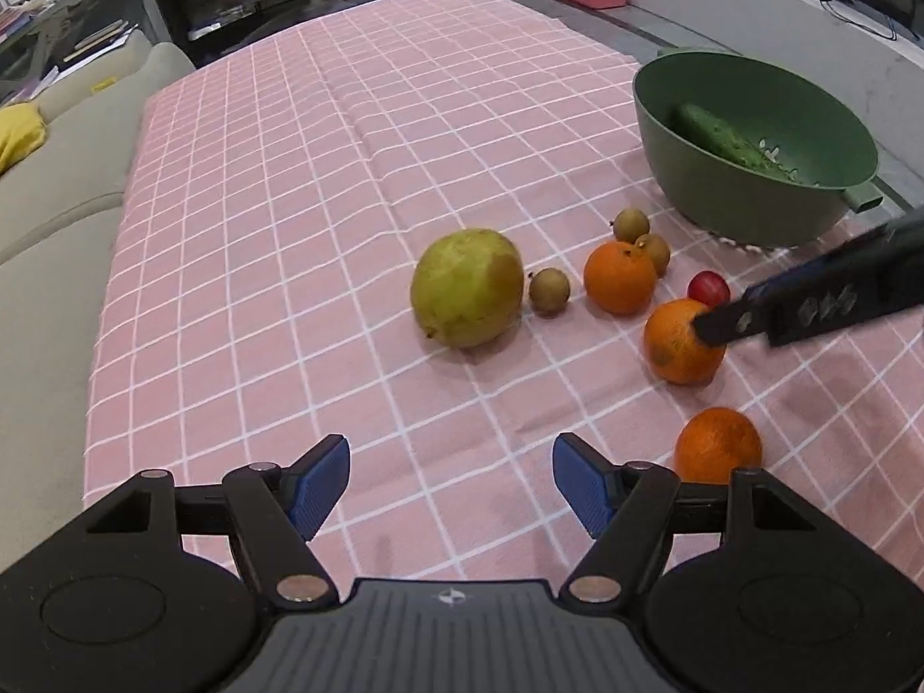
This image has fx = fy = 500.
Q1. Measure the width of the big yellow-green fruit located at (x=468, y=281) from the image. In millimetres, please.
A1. Something like 62 millimetres.

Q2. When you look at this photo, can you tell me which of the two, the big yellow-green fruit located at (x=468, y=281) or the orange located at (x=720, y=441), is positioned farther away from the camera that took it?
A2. The big yellow-green fruit is more distant.

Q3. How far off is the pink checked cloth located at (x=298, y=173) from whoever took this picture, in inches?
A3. 17.9 inches from the camera.

